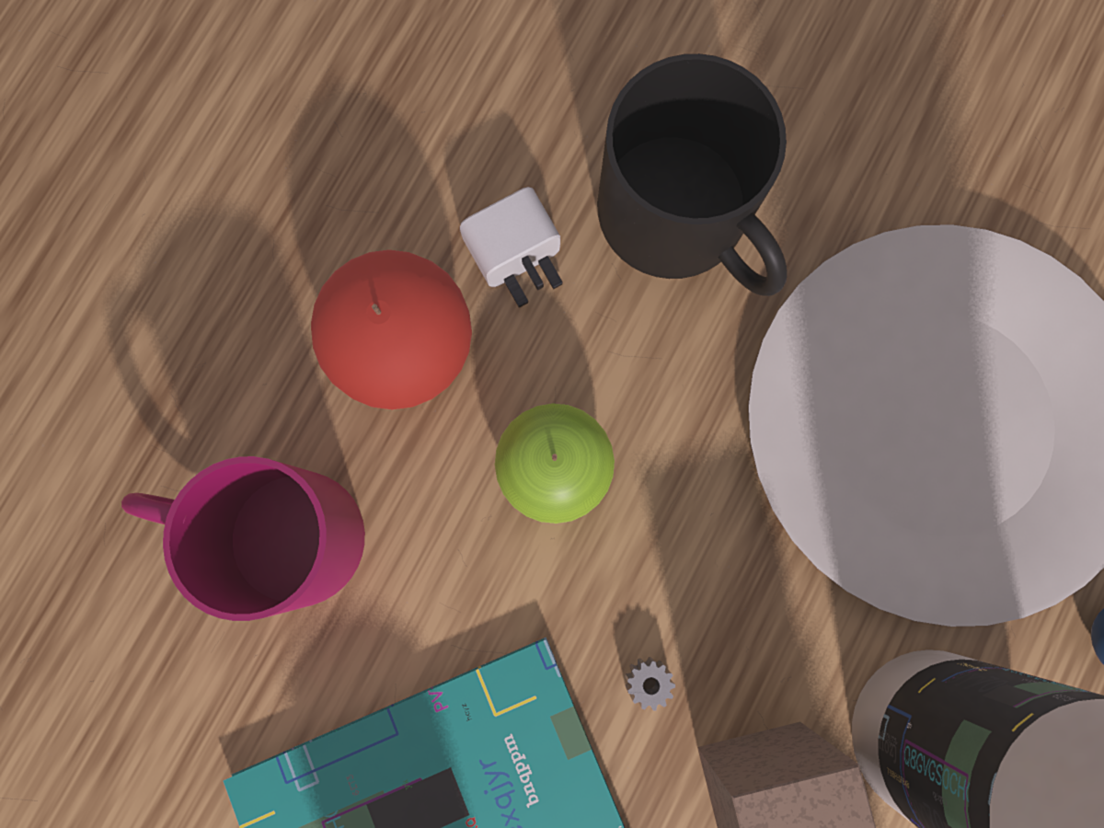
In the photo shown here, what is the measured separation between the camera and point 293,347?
1.688 feet

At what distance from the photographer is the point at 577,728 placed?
47.3cm

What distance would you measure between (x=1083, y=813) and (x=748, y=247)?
1.081ft

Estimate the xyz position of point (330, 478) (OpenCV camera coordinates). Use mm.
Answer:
(-122, 36, 502)

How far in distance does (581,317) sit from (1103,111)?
0.329 metres

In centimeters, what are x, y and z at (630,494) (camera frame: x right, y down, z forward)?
(4.3, 4.4, 50.3)

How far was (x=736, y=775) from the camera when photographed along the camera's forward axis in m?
0.418

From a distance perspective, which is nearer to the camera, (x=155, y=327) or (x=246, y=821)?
(x=246, y=821)

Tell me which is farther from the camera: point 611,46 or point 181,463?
point 611,46

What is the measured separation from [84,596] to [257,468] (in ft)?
0.459

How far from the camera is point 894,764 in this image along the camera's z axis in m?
0.424

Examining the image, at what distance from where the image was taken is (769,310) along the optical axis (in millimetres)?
517

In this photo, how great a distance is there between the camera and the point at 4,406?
1.674 ft

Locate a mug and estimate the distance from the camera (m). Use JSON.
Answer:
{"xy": [693, 167], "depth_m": 0.525}

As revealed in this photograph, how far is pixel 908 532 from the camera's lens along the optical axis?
495 mm

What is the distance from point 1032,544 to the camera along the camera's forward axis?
0.489 m

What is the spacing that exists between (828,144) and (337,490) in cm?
34.0

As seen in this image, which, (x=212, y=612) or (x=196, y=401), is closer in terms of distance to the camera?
(x=212, y=612)
